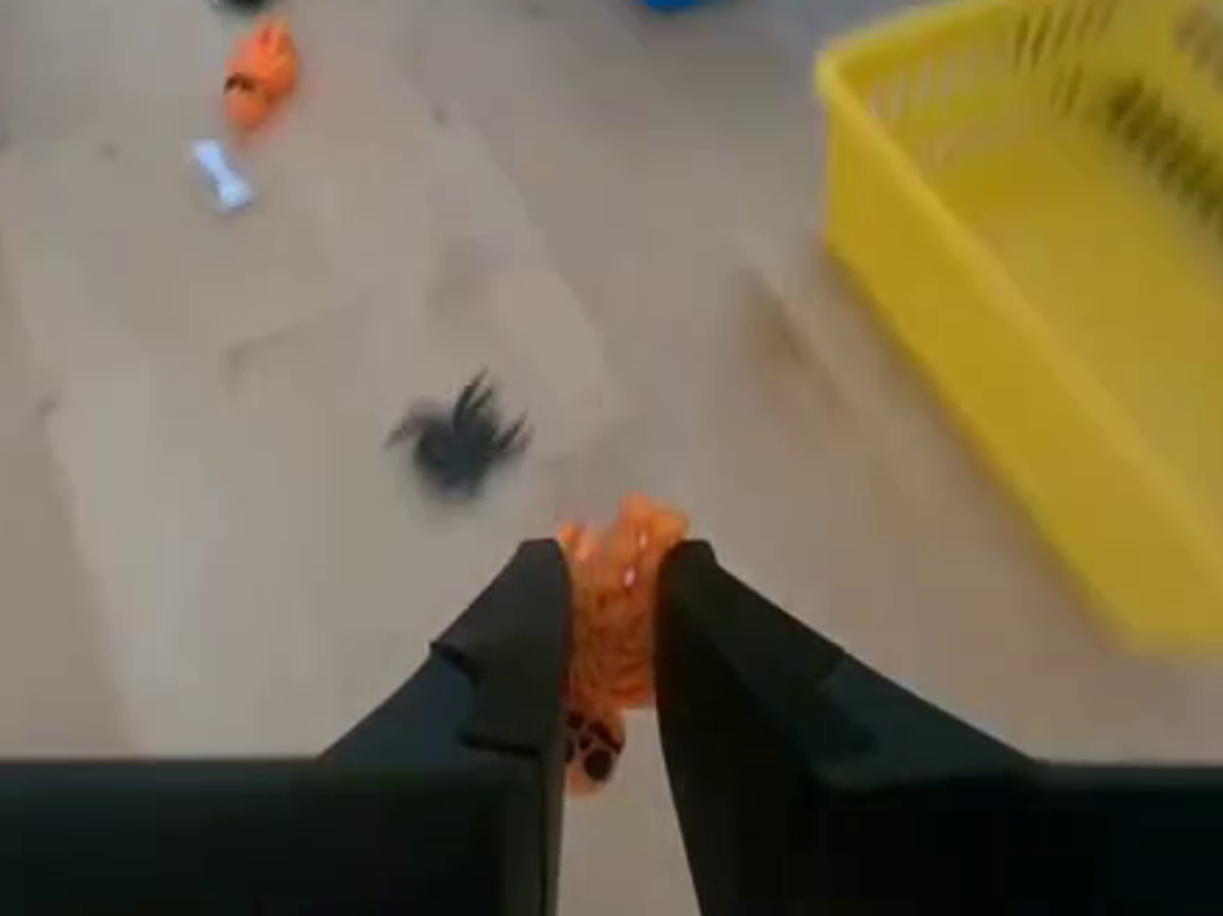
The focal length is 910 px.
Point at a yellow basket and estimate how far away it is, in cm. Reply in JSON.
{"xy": [1118, 127], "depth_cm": 24.7}
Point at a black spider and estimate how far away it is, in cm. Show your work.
Pixel: (462, 437)
Opposite edges: (420, 470), (493, 406)
Size in the image = √((493 - 420)² + (470 - 406)²) = 97 px
Actual size ≈ 2.5 cm
Depth = focal length · actual size / size in the image = 910 · 2.5 / 97 = 23.5 cm
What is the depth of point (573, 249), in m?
0.25
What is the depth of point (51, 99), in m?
0.28
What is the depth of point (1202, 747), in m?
0.20
